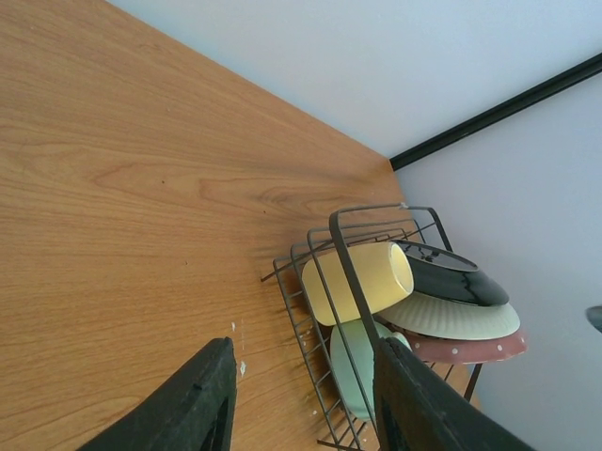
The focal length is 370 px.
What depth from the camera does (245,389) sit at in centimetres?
32.6

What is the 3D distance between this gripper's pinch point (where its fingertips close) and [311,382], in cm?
33.4

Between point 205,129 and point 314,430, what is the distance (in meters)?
0.35

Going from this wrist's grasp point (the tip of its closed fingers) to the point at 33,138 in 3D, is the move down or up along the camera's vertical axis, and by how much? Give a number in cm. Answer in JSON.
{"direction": "up", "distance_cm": 9.8}

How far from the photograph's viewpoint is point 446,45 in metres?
0.60

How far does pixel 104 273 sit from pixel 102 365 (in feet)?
0.21

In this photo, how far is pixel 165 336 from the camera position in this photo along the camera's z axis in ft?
0.93

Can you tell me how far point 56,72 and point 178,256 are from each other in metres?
0.18

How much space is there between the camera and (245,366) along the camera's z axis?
33.7 cm

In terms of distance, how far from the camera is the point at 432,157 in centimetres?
97.3

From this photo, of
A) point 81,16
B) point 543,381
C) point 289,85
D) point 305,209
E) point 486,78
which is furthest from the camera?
point 543,381

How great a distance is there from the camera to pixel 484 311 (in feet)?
1.49

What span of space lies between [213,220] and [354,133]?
0.52 m

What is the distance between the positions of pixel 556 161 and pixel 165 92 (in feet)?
2.74

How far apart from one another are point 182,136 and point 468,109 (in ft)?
2.33

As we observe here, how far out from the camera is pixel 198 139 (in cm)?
40.0

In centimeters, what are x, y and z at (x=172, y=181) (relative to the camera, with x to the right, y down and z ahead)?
(-11.9, -4.2, 34.9)

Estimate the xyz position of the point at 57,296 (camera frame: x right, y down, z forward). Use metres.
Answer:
(-0.155, 0.045, 0.235)

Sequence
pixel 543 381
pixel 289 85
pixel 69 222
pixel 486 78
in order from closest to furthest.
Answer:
1. pixel 69 222
2. pixel 289 85
3. pixel 486 78
4. pixel 543 381

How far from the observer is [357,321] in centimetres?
41.9

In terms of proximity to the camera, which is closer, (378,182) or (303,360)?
(303,360)

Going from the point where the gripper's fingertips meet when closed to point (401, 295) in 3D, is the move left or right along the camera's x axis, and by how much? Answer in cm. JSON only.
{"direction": "right", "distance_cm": 10.5}

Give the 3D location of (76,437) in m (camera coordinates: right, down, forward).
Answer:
(-0.131, 0.125, 0.215)

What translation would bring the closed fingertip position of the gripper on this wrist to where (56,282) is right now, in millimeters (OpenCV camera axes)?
(-159, 2, 143)

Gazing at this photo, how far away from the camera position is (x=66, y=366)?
224 millimetres

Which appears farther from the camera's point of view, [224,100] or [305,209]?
[305,209]

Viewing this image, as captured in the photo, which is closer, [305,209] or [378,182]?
[305,209]
